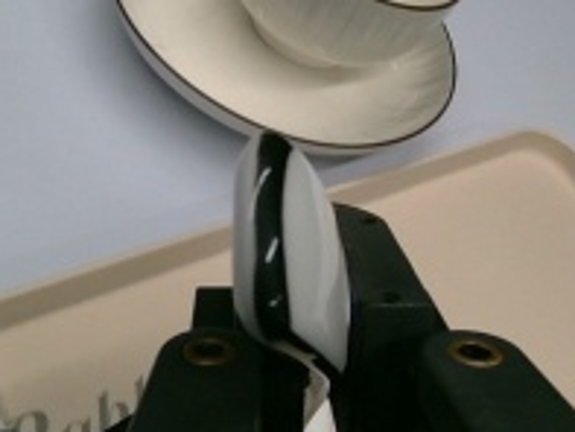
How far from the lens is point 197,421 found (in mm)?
63

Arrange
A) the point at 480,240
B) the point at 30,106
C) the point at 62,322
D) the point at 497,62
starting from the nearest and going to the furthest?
the point at 62,322 < the point at 30,106 < the point at 480,240 < the point at 497,62

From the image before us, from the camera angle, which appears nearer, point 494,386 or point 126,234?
point 494,386

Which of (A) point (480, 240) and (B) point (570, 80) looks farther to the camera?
(B) point (570, 80)

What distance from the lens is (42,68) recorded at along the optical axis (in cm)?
27.2

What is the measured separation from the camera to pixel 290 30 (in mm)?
284

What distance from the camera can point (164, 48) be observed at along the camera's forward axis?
0.955ft

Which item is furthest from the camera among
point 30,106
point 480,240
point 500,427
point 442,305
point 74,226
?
point 480,240

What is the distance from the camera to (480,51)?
420 millimetres

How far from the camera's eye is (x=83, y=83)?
0.276 metres

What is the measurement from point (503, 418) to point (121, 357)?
16.8 cm

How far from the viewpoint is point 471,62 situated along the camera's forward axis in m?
0.407

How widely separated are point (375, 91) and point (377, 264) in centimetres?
25.5

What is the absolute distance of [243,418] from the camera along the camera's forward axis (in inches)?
2.53

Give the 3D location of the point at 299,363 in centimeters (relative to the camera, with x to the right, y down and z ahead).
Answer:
(0.1, 1.9, 8.2)

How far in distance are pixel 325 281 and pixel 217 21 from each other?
0.265m

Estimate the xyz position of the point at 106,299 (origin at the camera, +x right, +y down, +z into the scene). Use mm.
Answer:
(-64, 29, 220)

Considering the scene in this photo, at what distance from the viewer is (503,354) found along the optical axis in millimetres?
76

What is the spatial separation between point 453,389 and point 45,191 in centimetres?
20.5

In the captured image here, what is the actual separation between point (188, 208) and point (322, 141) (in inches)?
2.86

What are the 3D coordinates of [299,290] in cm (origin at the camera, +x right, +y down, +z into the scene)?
(0.1, 0.9, 7.9)

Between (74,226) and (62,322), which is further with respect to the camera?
(74,226)

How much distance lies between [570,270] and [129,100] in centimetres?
23.6
